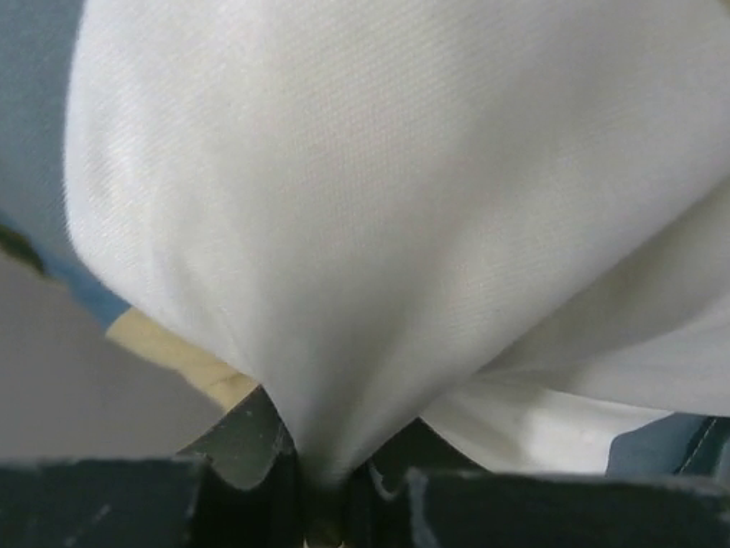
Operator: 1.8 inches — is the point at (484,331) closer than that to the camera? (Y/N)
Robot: N
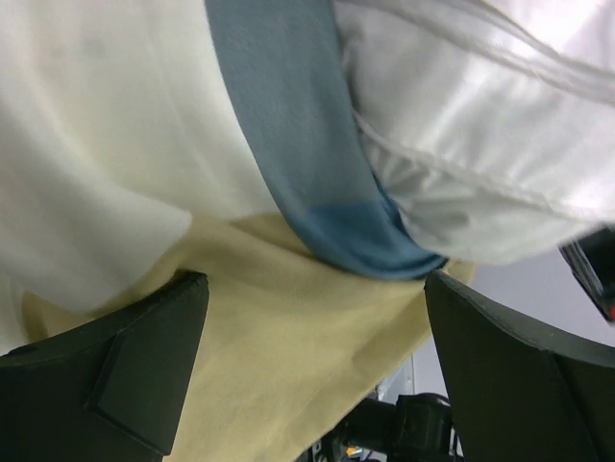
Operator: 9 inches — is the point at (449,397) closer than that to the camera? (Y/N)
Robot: Y
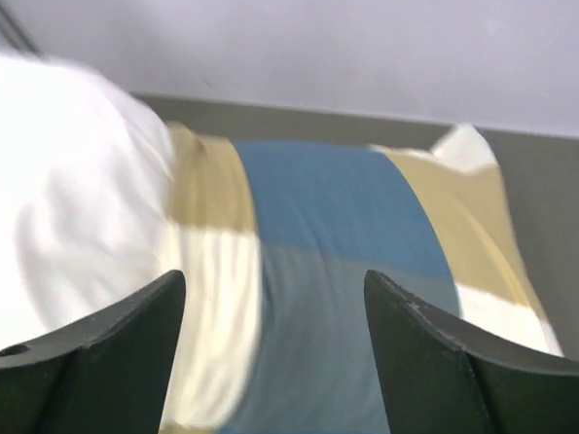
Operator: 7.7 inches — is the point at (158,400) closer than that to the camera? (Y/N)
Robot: Y
